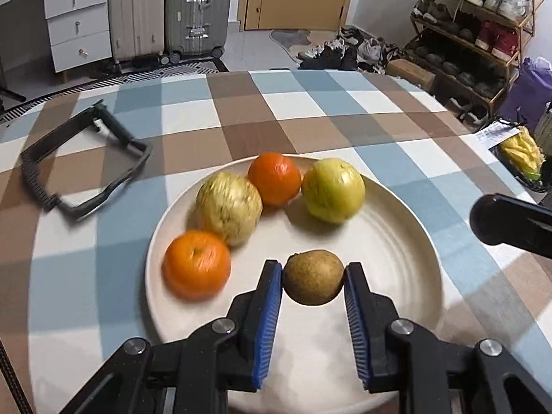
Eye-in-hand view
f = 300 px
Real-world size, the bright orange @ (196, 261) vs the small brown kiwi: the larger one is the bright orange.
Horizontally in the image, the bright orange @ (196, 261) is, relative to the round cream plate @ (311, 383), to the left.
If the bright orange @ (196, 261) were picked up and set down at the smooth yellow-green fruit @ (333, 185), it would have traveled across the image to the right.
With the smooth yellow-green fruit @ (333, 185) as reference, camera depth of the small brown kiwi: closer.
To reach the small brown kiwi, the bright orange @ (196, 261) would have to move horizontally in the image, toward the right.
